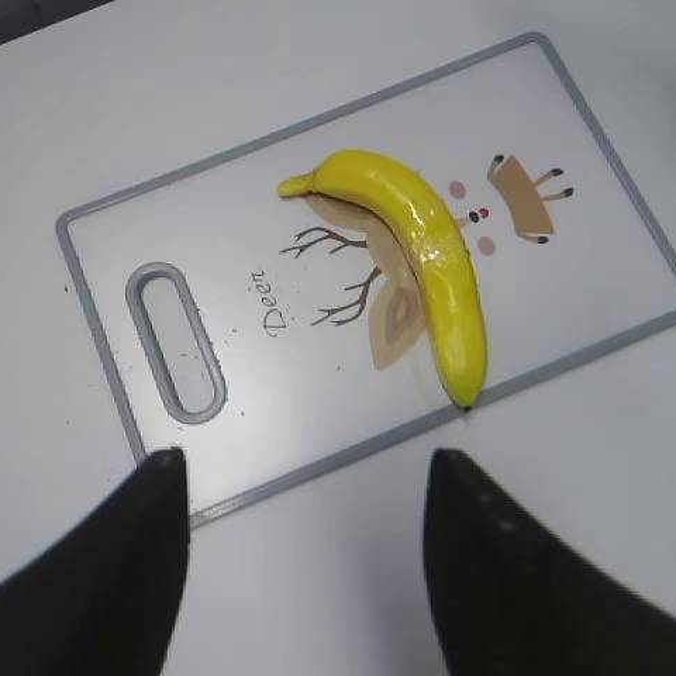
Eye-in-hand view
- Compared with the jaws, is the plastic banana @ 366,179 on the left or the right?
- right
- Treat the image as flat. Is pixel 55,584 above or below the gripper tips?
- below
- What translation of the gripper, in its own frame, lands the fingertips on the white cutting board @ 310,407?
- right: 0.6 centimetres, then down: 12.6 centimetres, then forward: 27.4 centimetres
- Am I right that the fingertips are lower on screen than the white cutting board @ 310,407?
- yes
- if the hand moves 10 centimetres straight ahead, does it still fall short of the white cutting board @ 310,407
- yes
